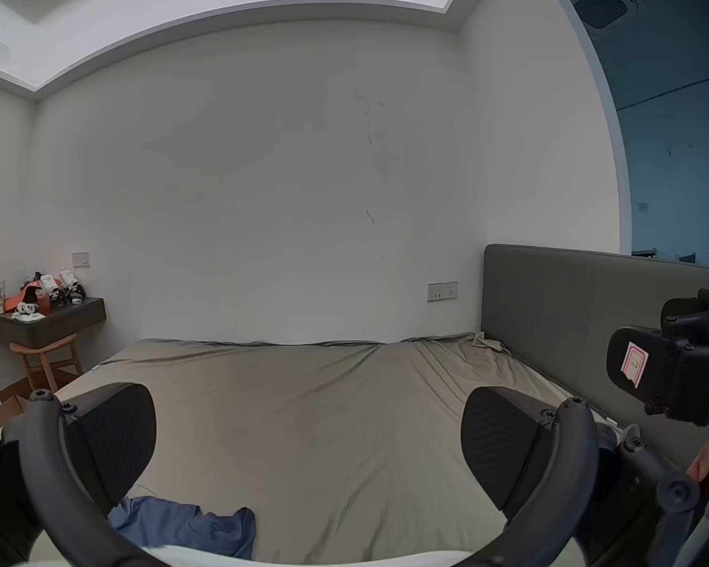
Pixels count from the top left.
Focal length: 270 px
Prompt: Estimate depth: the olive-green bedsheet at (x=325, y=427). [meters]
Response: about 0.786 m

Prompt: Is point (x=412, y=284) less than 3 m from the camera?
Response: yes

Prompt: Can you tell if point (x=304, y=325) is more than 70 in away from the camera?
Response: no

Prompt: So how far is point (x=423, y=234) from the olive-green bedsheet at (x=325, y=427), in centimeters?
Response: about 102.7 cm

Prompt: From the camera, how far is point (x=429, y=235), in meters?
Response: about 1.404 m

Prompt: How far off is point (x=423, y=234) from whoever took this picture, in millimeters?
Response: about 1399 mm

